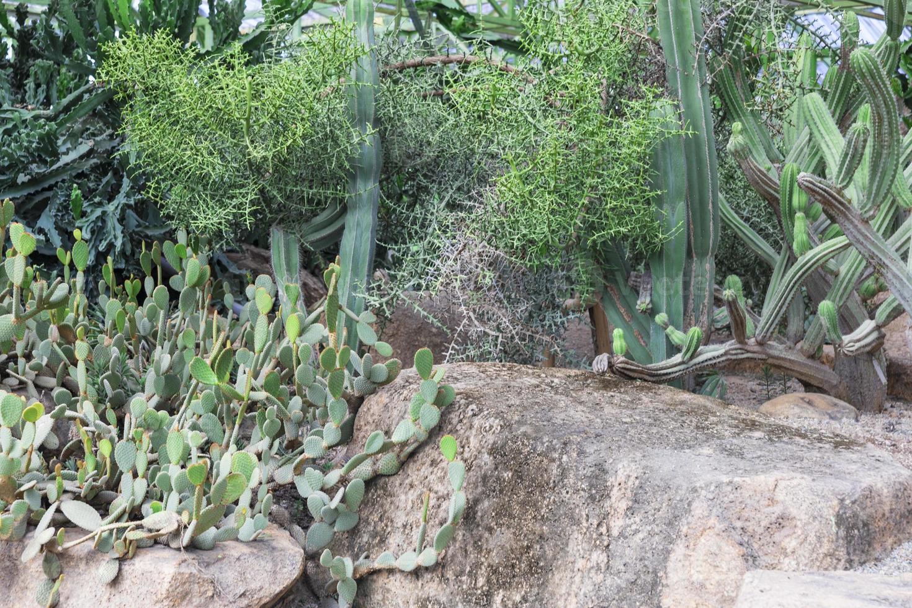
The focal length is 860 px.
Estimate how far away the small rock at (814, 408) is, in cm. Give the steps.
Endpoints: (758, 408), (858, 413)
Actual size ≈ 21.5 cm
Apparent size = sqrt((858 - 758)^2 + (413 - 408)^2) = 100 px
Depth = focal length * actual size / apparent size = 860 * 21.5 / 100 = 184.9 cm
